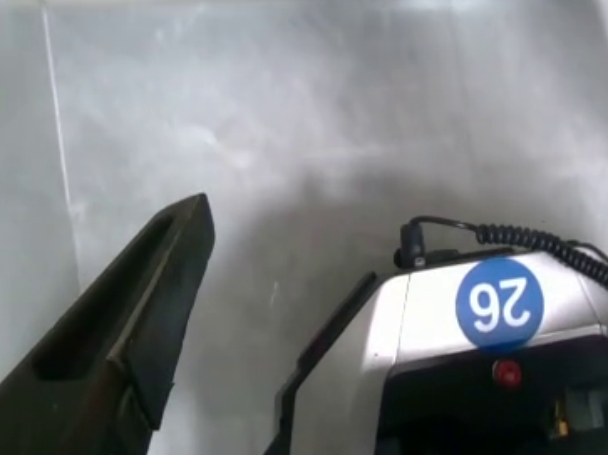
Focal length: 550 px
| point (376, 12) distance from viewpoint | 732 millimeters. |
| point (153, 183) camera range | 735 millimeters. |
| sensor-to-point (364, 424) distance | 522 millimeters. |
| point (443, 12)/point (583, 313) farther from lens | Point (443, 12). |
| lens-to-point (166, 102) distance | 724 millimeters. |
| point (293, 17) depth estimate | 724 millimeters. |
